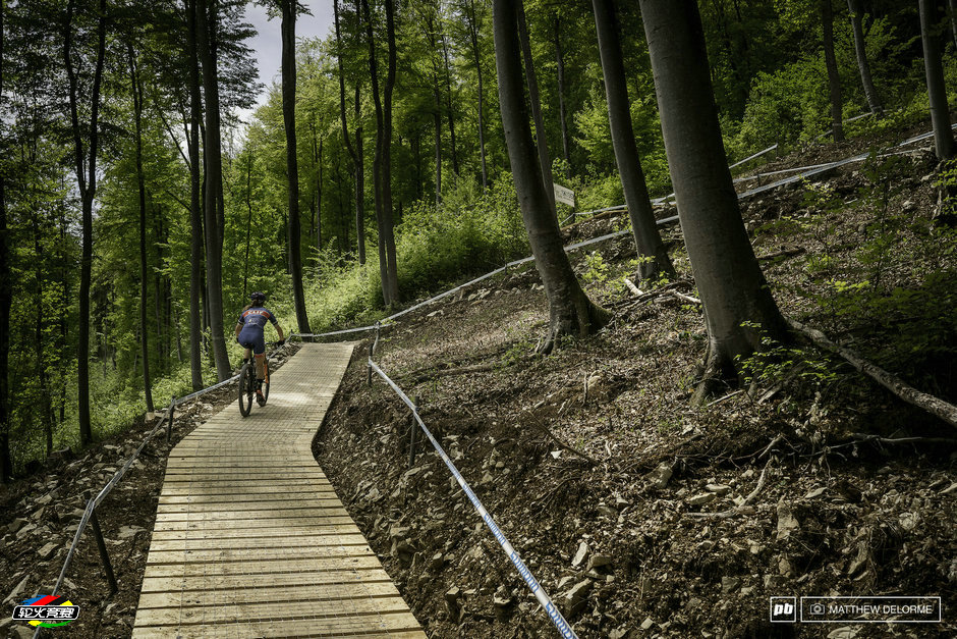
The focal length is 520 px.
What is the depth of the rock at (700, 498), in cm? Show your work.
Endpoints: (685, 502), (715, 496)
Physical span ≈ 20.0 cm
Span in pixels = sqrt((715 - 685)^2 + (502 - 496)^2) = 31 px
Depth = focal length * physical span / span in pixels = 520 * 20.0 / 31 = 335.5 cm
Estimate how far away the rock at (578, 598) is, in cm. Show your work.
Endpoints: (591, 580), (563, 613)
Physical span ≈ 26.4 cm
Span in pixels = sqrt((591 - 563)^2 + (613 - 580)^2) = 43 px
Depth = focal length * physical span / span in pixels = 520 * 26.4 / 43 = 319.3 cm
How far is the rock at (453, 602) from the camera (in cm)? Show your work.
Endpoints: (454, 586), (453, 618)
Physical span ≈ 24.1 cm
Span in pixels = sqrt((454 - 453)^2 + (618 - 586)^2) = 32 px
Depth = focal length * physical span / span in pixels = 520 * 24.1 / 32 = 391.6 cm
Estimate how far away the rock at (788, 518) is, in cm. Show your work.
Endpoints: (783, 496), (782, 539)
Physical span ≈ 24.0 cm
Span in pixels = sqrt((783 - 782)^2 + (539 - 496)^2) = 43 px
Depth = focal length * physical span / span in pixels = 520 * 24.0 / 43 = 290.2 cm
